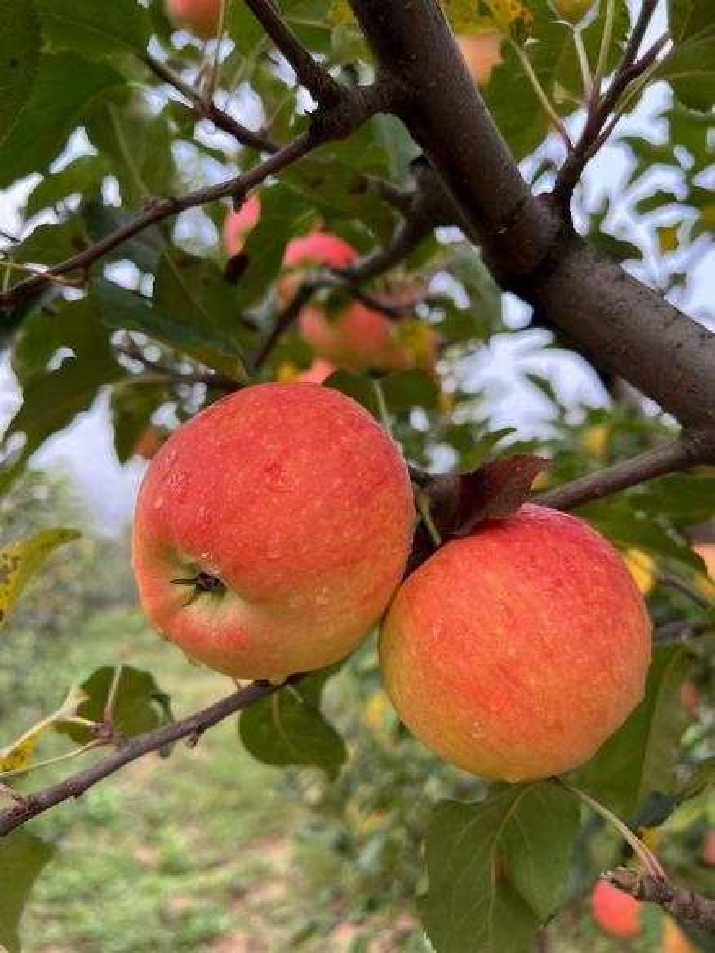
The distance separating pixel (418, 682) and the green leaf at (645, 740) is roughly 12.0 cm.
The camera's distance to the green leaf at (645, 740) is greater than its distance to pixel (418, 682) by 9.3 cm.
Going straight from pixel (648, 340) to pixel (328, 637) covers 10.5 cm.
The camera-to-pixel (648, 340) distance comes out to 36.6 cm.
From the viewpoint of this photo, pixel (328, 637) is 34.6 cm away.
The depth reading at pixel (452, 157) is 35.8 cm.
